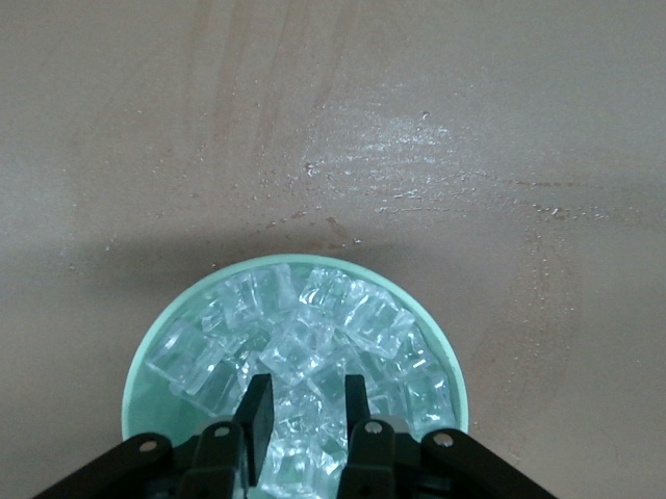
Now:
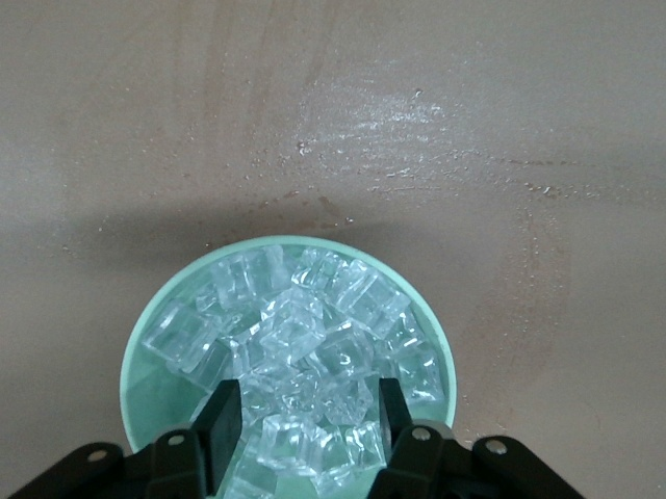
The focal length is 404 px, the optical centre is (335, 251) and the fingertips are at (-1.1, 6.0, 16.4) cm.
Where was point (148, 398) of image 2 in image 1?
[150, 421]
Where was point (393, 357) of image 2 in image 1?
[402, 379]
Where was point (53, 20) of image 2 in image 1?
[72, 45]
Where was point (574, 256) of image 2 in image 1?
[585, 278]
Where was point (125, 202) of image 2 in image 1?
[133, 221]
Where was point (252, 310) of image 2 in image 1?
[258, 330]
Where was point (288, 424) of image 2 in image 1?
[293, 449]
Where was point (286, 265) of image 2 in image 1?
[294, 285]
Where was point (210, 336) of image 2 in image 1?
[215, 357]
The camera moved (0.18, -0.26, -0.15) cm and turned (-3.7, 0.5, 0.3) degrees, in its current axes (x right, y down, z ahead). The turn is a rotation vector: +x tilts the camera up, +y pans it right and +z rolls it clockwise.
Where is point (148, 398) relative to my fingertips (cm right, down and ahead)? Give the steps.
In image 1: (150, 421)
Lens distortion: small
With the camera's turn undone = (150, 421) rotated by (3.7, -0.5, -0.3) degrees = (151, 393)
Disparity in y = 393 - 398 = -5 px, too small to triangulate
Depth ~ 16.5 cm
Right of the camera = (x - centre x) * depth / focal length = (148 - 335) * 16.5 / 404 = -7.6 cm
Down from the camera = (y - centre y) * depth / focal length = (398 - 251) * 16.5 / 404 = 6.0 cm
Offset = (right, down, depth) - fingertips = (-7.6, 6.0, 16.5) - (-1.1, 6.0, 16.4) = (-6.5, 0.0, 0.1) cm
Between the fingers? no
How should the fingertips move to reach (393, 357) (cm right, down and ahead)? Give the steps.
In image 1: (402, 379)
Lens distortion: small
With the camera's turn undone = (402, 379) rotated by (3.7, -0.5, -0.3) degrees = (398, 350)
Disparity in y = 350 - 357 = -7 px, too small to triangulate
Depth ~ 17.1 cm
Right of the camera = (x - centre x) * depth / focal length = (393 - 335) * 17.1 / 404 = 2.5 cm
Down from the camera = (y - centre y) * depth / focal length = (357 - 251) * 17.1 / 404 = 4.5 cm
Offset = (right, down, depth) - fingertips = (2.5, 4.5, 17.1) - (-1.1, 6.0, 16.4) = (3.6, -1.5, 0.7) cm
Between the fingers? maybe
